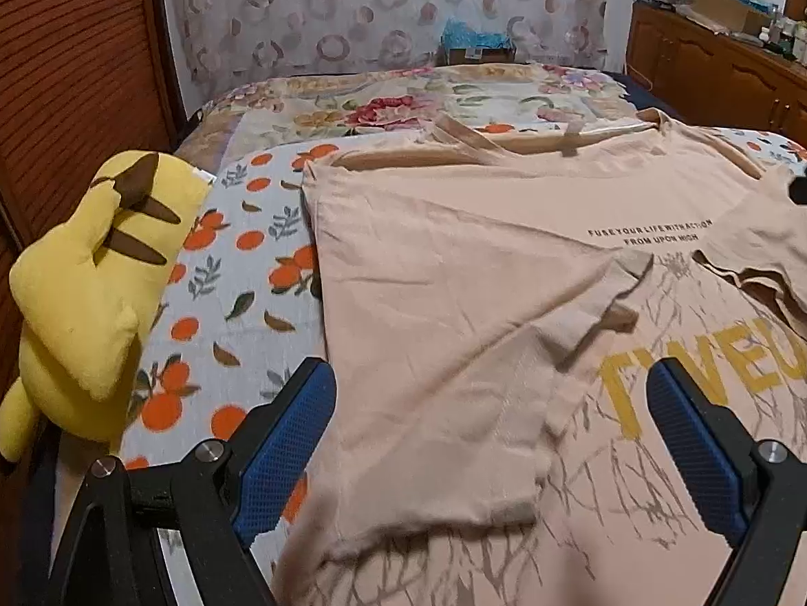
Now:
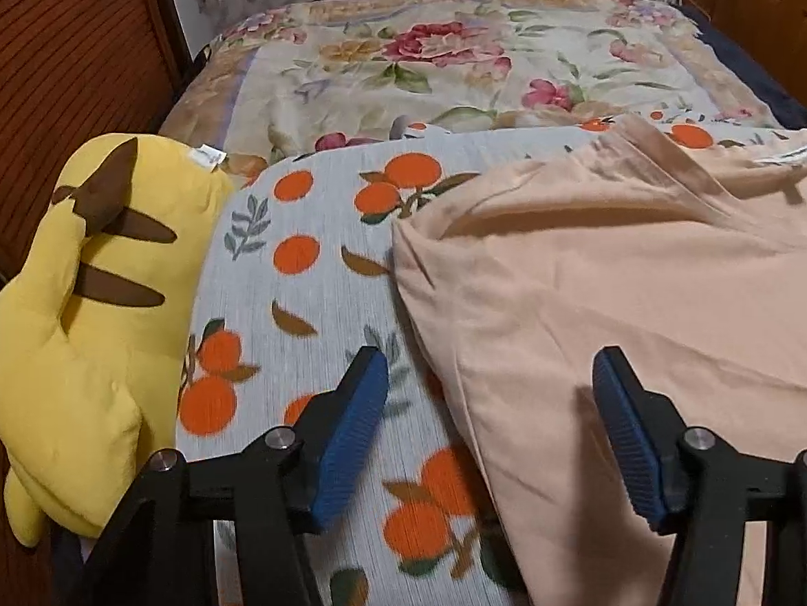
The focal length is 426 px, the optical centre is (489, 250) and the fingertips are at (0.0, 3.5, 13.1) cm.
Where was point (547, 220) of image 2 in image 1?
[385, 163]
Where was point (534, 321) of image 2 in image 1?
[359, 195]
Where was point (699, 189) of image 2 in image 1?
[476, 145]
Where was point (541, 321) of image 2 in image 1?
[363, 194]
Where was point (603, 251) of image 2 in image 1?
[411, 175]
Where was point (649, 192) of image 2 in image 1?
[441, 147]
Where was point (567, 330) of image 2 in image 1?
[375, 198]
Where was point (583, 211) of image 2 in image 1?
[404, 159]
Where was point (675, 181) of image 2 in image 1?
[459, 141]
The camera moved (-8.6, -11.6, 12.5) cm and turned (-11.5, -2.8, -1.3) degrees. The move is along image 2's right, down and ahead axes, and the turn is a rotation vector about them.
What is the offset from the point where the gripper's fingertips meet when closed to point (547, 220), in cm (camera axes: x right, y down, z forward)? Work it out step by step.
Match in image 1: (385, 163)
Lens distortion: small
Without the rotation = (385, 163) rotated by (11.5, 2.8, 1.3) degrees = (404, 68)
Shift in y = 68 - 220 = -152 px
Pixels from centre = 68 - 250 = -182 px
Depth = (focal length × move down - pixels from centre × move ahead) / shift = (426 × (-11.6) - (-182) × 12.5) / (-152) = (-4941.6 - (-2275)) / (-152) = -2666.6 / (-152) = 17.5 cm
Right of the camera = (x - centre x) × depth / focal length = (547 - 489) × 17.5 / 426 = 2.4 cm
Down from the camera = (y - centre y) × depth / focal length = (220 - 250) × 17.5 / 426 = -1.2 cm
Offset = (right, down, depth) - fingertips = (2.4, -1.2, 17.5) - (0.0, 3.5, 13.1) = (2.4, -4.7, 4.4) cm
Between the fingers? no
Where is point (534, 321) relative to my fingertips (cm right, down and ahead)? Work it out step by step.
Match in image 1: (359, 195)
Lens distortion: small
Without the rotation = (359, 195) rotated by (11.5, 2.8, 1.3) degrees = (378, 103)
Shift in y = 103 - 321 = -218 px
Pixels from centre = 103 - 250 = -147 px
Depth = (focal length × move down - pixels from centre × move ahead) / shift = (426 × (-11.6) - (-147) × 12.5) / (-218) = (-4941.6 - (-1837.5)) / (-218) = -3104.1 / (-218) = 14.2 cm
Right of the camera = (x - centre x) × depth / focal length = (534 - 489) × 14.2 / 426 = 1.5 cm
Down from the camera = (y - centre y) × depth / focal length = (321 - 250) × 14.2 / 426 = 2.4 cm
Offset = (right, down, depth) - fingertips = (1.5, 2.4, 14.2) - (0.0, 3.5, 13.1) = (1.5, -1.1, 1.1) cm
Between the fingers? maybe
